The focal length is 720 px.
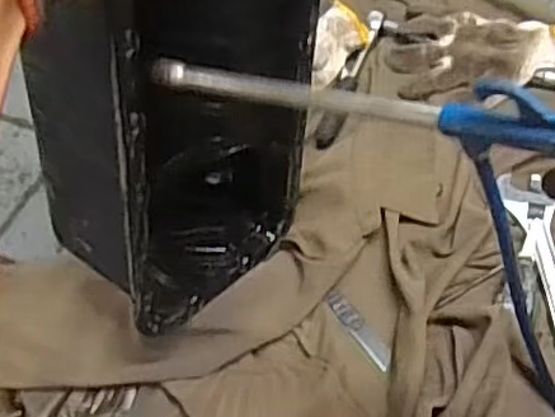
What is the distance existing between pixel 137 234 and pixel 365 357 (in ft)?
0.836

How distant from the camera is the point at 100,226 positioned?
25.77 inches

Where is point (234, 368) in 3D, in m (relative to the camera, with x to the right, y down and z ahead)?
(-0.038, 0.153, 0.705)

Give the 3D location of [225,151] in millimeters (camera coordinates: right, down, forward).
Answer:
(-43, -50, 670)

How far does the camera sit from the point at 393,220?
0.746 metres

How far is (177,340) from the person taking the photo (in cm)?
72.9

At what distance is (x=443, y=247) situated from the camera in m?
0.723

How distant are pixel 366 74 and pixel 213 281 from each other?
30.2cm

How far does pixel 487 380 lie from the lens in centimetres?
63.1

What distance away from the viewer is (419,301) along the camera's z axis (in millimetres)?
670

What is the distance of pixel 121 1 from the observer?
45.1cm

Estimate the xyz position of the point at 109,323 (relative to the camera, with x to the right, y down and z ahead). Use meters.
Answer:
(-0.158, 0.113, 0.746)

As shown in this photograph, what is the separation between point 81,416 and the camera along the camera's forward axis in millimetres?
720

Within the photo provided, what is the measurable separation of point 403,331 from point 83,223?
29.9 centimetres

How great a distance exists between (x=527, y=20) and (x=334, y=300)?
15.74 inches

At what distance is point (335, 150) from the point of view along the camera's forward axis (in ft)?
2.654
